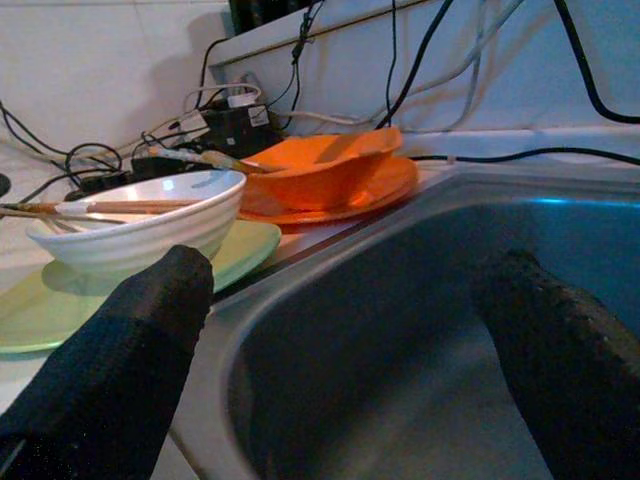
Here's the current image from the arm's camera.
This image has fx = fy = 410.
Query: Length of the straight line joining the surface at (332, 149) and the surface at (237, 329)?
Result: 31.9 centimetres
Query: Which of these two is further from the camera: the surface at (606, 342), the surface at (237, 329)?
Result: The surface at (237, 329)
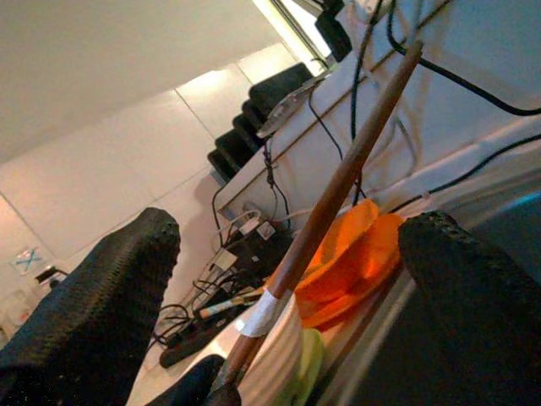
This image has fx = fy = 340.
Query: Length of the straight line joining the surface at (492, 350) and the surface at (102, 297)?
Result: 7.4 centimetres
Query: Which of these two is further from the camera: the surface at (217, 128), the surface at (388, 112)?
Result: The surface at (217, 128)
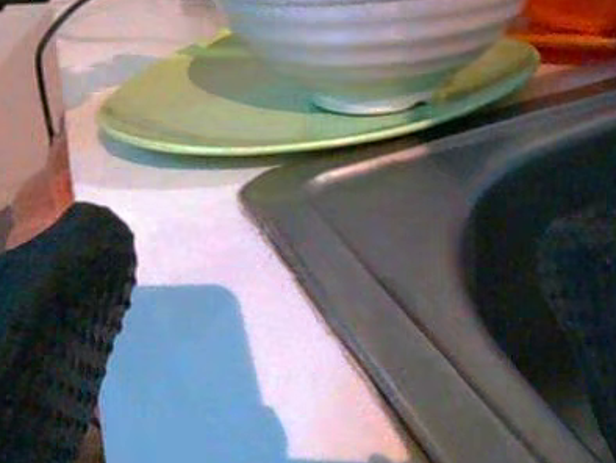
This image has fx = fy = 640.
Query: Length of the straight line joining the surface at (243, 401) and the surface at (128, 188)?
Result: 14.9 centimetres
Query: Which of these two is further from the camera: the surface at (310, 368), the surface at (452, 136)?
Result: The surface at (452, 136)
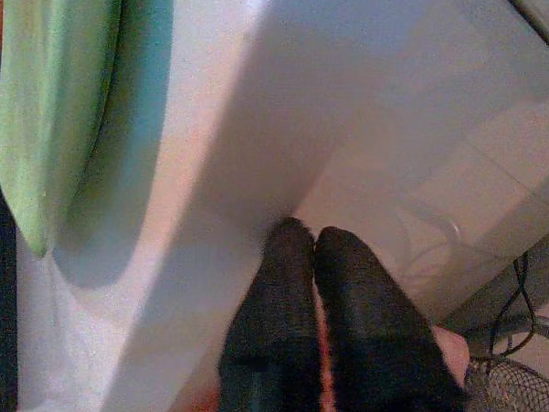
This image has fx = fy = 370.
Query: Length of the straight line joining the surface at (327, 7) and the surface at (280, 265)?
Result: 4.7 centimetres
